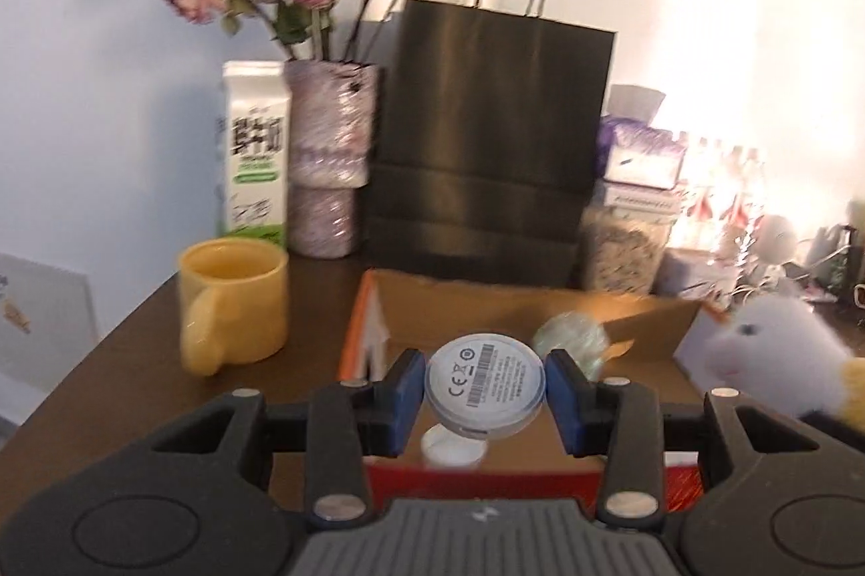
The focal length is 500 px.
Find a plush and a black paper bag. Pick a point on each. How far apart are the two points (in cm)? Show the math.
Plush: at (825, 361), depth ≈ 16.7 cm
Black paper bag: at (490, 154), depth ≈ 58.1 cm
Difference across the image ≈ 20.1 cm
Depth difference = 58.1 - 16.7 = 41.4 cm
Total distance = sqrt(difference across the image^2 + depth difference^2) = sqrt(20.1^2 + 41.4^2) = 46.0 cm
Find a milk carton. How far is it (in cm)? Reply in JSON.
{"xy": [255, 148], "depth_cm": 49.8}
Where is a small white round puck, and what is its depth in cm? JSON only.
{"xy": [484, 381], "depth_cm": 13.0}
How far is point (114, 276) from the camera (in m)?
0.702
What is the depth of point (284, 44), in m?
0.514
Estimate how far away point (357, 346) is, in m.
0.303
